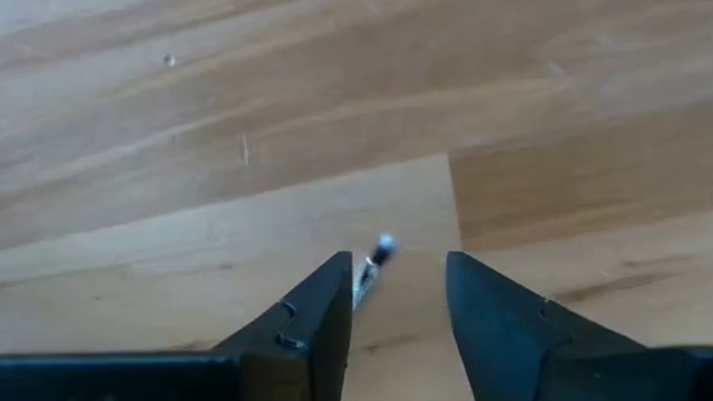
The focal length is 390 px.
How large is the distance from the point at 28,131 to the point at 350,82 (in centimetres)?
9.1

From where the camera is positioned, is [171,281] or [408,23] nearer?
[408,23]

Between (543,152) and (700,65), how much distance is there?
1.67 inches

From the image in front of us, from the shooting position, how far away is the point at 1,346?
0.456ft

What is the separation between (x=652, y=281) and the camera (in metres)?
0.117

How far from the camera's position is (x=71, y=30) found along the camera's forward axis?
0.334ft

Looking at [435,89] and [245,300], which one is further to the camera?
[245,300]

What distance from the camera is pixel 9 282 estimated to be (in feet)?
0.425

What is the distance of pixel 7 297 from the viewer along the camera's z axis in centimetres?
13.1

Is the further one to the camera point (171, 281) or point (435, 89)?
point (171, 281)

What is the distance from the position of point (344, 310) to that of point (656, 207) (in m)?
0.093

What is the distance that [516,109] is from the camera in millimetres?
102

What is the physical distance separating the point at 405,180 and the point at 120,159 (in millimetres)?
80

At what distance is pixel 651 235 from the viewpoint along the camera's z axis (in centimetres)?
11.2

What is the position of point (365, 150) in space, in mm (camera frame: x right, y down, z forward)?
(2, -14, 108)

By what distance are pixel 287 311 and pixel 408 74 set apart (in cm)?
6.5

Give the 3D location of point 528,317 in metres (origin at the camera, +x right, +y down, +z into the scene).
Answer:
(0.030, 0.021, 0.068)

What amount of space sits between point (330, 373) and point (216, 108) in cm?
7.3

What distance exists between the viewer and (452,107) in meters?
0.103

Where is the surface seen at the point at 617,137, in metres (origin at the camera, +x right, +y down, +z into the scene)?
(0.070, -0.017, 0.103)

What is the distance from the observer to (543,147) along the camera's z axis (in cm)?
10.5
